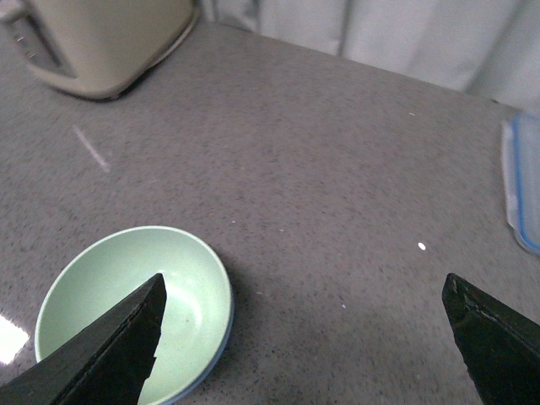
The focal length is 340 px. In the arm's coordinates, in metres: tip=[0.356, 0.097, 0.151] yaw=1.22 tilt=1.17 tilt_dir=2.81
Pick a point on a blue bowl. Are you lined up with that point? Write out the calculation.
Blue bowl: pixel (218, 352)
Where the gripper would land if it went straight down: (287, 391)
Gap right in the picture ≈ -0.048 m
Gap up in the picture ≈ 0.015 m
Picture right, in the arm's axes = (cos(yaw), sin(yaw)) = (cos(1.22), sin(1.22)) = (0.344, 0.939)
Picture up, in the arm's axes = (-sin(yaw), cos(yaw)) = (-0.939, 0.344)
Move = gap right * picture right + gap up * picture up = -0.048 * (0.344, 0.939) + 0.015 * (-0.939, 0.344) = (-0.031, -0.040) m
Goal = tip + move = (0.356, 0.097) + (-0.031, -0.040) = (0.325, 0.057) m
Length of the move = sqrt((-0.031)^2 + (-0.040)^2) = 0.051 m
Lined up (within 0.02 m)? 0.051 >= 0.02, so no
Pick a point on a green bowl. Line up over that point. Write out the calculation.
Green bowl: pixel (110, 291)
Where the gripper would land if it went straight down: (287, 391)
Gap right in the picture ≈ -0.153 m
Gap up in the picture ≈ 0.071 m
Picture right, in the arm's axes = (cos(yaw), sin(yaw)) = (cos(1.22), sin(1.22)) = (0.344, 0.939)
Picture up, in the arm's axes = (-sin(yaw), cos(yaw)) = (-0.939, 0.344)
Move = gap right * picture right + gap up * picture up = -0.153 * (0.344, 0.939) + 0.071 * (-0.939, 0.344) = (-0.119, -0.119) m
Goal = tip + move = (0.356, 0.097) + (-0.119, -0.119) = (0.237, -0.022) m
Length of the move = sqrt((-0.119)^2 + (-0.119)^2) = 0.168 m
Already lined up (within 0.02 m)? 0.168 >= 0.02, so no
